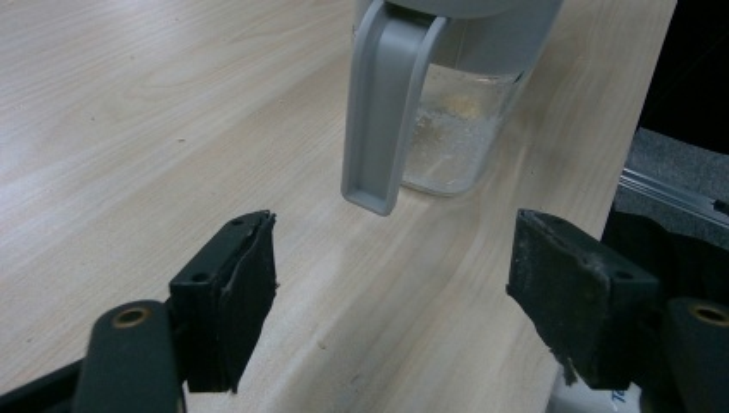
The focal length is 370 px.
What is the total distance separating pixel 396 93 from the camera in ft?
0.378

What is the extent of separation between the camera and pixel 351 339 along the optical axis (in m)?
0.139

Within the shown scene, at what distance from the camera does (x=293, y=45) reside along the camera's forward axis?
26.9 centimetres

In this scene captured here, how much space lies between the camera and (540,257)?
0.280 ft

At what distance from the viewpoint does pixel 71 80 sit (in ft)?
0.741

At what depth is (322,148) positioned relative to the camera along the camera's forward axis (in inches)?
7.99

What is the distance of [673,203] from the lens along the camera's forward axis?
1073 millimetres

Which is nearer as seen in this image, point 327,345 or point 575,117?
point 327,345

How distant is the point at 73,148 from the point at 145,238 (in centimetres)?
7.6

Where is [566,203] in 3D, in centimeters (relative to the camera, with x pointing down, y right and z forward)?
(-0.2, 10.3, 18.9)

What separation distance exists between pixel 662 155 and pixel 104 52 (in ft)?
4.897

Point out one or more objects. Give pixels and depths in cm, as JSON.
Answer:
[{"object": "jar", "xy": [459, 136], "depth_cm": 15.5}, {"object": "grey lid", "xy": [379, 110], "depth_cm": 12.2}]

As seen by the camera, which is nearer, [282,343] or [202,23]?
[282,343]

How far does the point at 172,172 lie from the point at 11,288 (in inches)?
2.99

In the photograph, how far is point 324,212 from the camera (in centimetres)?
17.6

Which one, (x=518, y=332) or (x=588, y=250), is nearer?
(x=588, y=250)

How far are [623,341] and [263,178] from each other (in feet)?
0.521

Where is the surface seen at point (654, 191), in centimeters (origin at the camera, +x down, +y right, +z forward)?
(-4.5, 85.8, 109.7)
